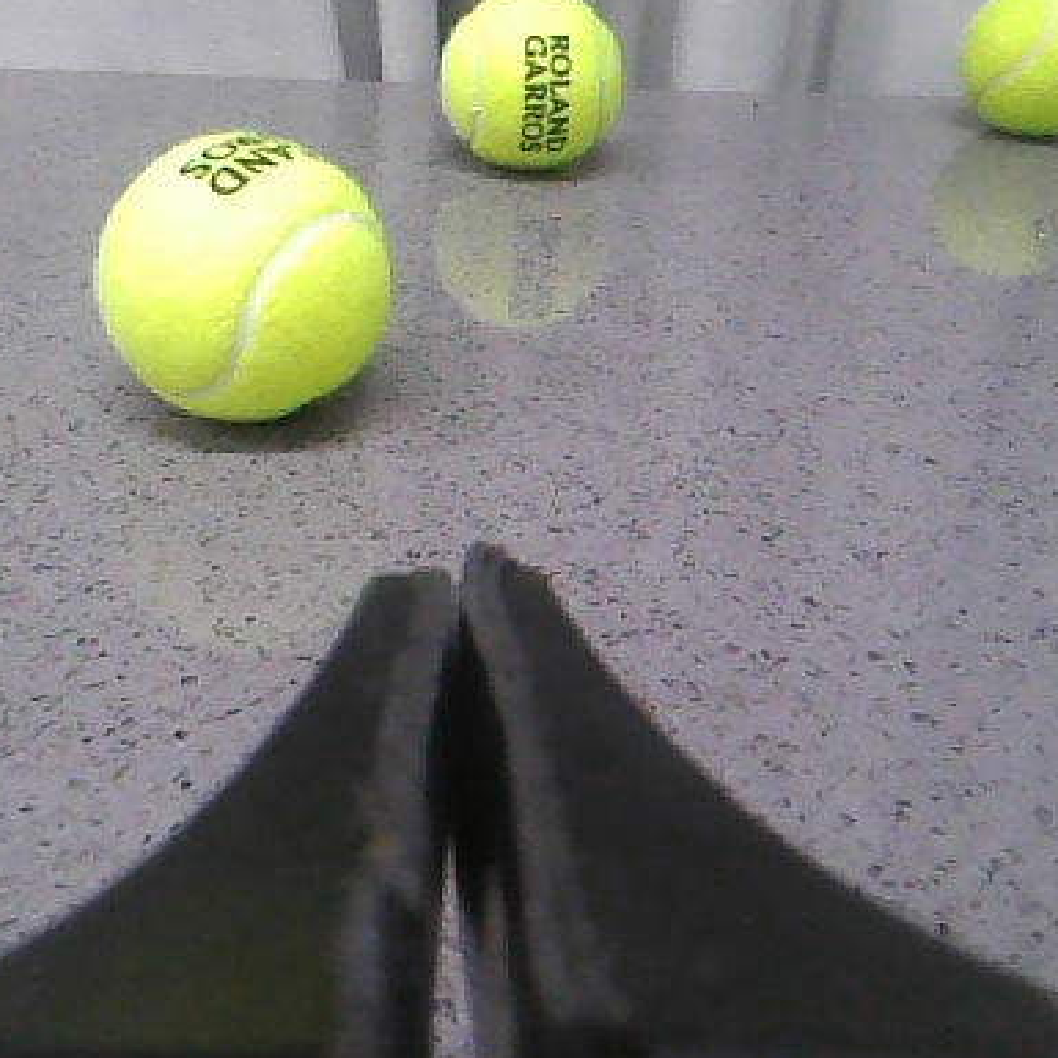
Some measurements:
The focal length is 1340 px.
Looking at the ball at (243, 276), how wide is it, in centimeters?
Somewhere near 6.7 cm.
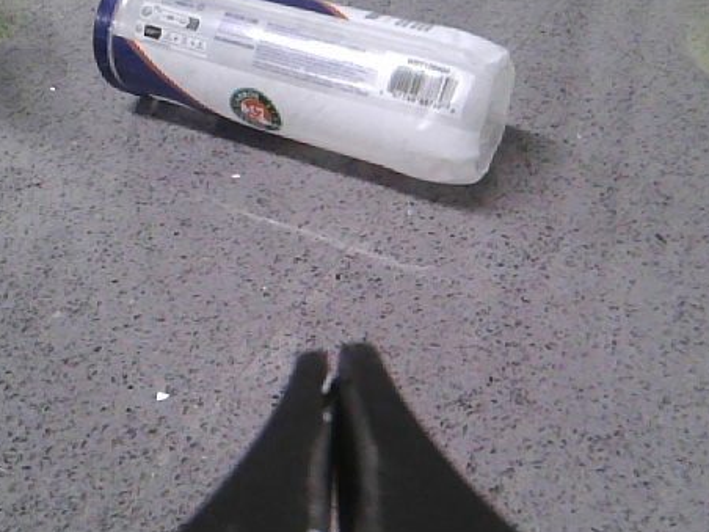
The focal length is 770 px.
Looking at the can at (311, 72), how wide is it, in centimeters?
Somewhere near 7.0 cm.
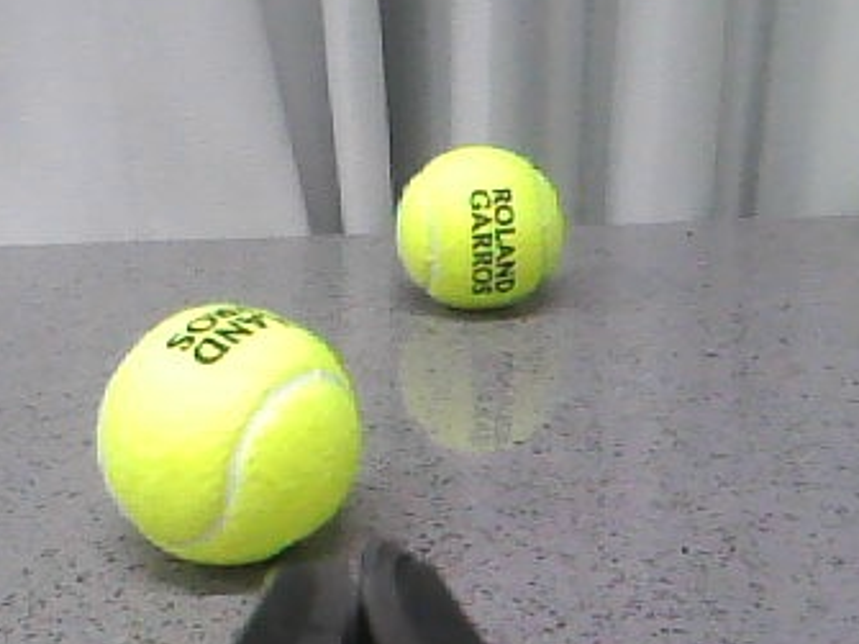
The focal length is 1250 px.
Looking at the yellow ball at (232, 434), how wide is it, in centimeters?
Somewhere near 6.8 cm.
